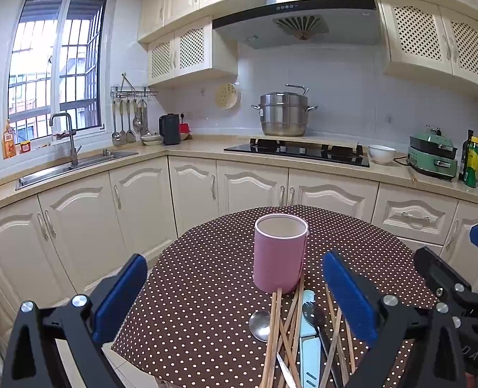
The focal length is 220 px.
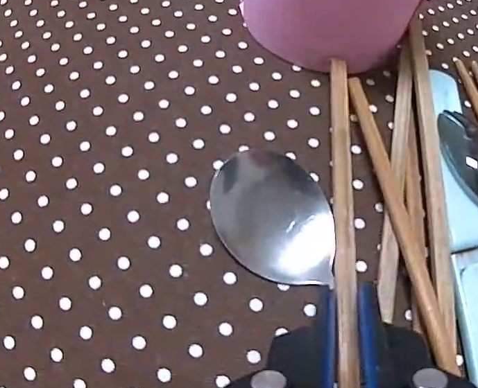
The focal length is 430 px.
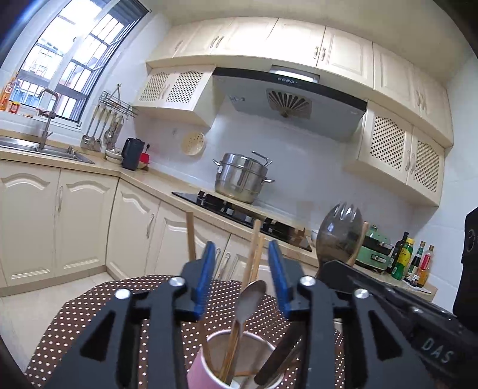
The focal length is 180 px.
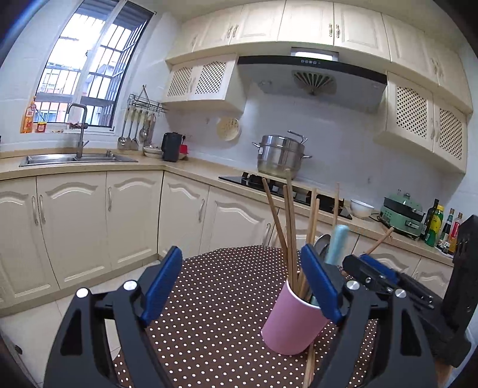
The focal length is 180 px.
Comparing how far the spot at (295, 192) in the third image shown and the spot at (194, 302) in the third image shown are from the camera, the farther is the spot at (295, 192) in the third image shown.
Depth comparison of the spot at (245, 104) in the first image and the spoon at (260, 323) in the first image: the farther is the spot at (245, 104) in the first image.
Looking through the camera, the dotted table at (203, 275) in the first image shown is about 36 centimetres away.
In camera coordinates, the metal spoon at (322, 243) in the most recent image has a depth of 23 centimetres.
